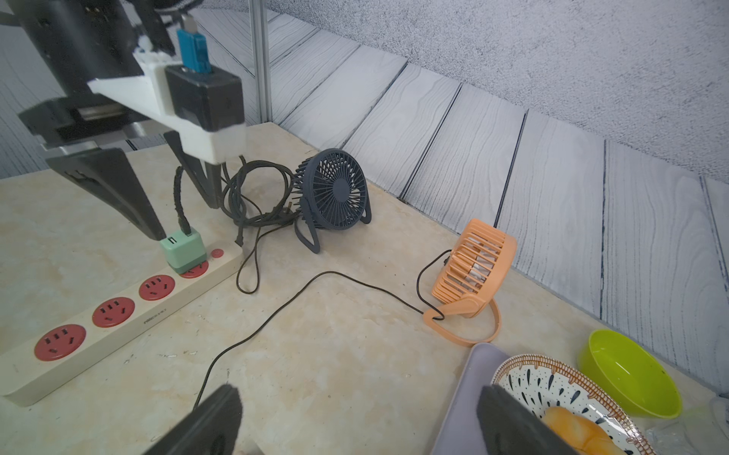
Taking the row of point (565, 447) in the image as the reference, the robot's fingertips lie above it.
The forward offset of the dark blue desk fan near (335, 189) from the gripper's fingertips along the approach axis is 13.7 inches.
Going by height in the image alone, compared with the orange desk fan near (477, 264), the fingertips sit lower.
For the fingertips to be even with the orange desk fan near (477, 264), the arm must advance 8.6 inches.
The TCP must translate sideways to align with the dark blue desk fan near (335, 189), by 1.8 inches left.
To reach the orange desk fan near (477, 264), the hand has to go right.
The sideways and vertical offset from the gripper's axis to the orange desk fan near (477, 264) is 5.7 inches right and 3.1 inches down.
